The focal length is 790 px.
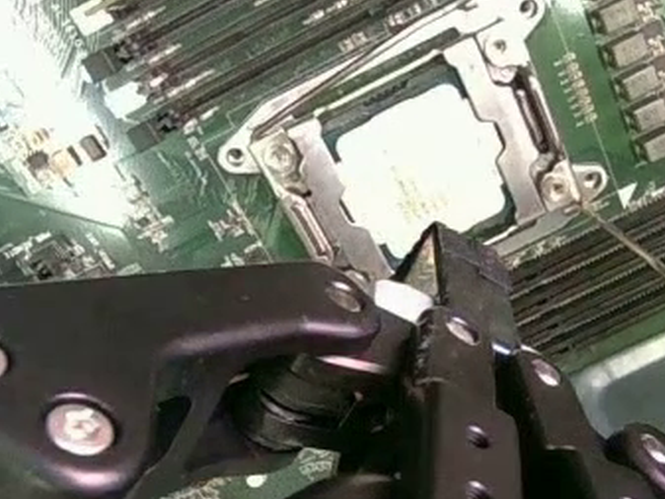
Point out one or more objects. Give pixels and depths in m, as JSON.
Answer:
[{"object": "thin metal lever", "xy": [640, 253], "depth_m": 0.250}]

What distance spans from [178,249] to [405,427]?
6.41 inches

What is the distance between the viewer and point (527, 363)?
0.13 m

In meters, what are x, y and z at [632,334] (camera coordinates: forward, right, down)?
(0.263, 0.104, 0.029)

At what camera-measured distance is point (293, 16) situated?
0.735ft

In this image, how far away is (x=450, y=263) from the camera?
0.15m

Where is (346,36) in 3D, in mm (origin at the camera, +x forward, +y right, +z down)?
(227, 4, -60)

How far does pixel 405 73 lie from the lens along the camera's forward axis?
0.755 ft

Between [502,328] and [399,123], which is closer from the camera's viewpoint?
[502,328]

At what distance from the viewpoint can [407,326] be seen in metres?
0.13

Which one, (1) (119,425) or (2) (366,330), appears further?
(2) (366,330)

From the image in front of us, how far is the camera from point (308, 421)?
11.3 cm

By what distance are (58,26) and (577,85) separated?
5.86 inches

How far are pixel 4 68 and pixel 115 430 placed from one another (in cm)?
18.3

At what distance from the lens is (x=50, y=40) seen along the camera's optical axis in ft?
0.75

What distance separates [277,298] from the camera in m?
0.11

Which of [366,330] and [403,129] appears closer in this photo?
[366,330]
